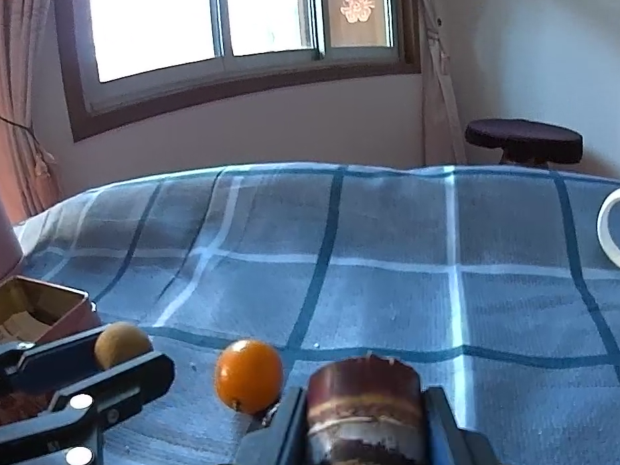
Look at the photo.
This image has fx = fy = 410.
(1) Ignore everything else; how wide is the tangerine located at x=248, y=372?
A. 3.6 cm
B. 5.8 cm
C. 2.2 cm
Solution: A.
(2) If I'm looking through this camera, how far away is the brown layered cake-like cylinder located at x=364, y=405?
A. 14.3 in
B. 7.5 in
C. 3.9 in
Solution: C.
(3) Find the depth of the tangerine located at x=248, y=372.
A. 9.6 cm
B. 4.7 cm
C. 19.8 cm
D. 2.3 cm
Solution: C.
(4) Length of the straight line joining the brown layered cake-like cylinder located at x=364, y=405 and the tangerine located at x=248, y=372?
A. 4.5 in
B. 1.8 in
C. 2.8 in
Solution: A.
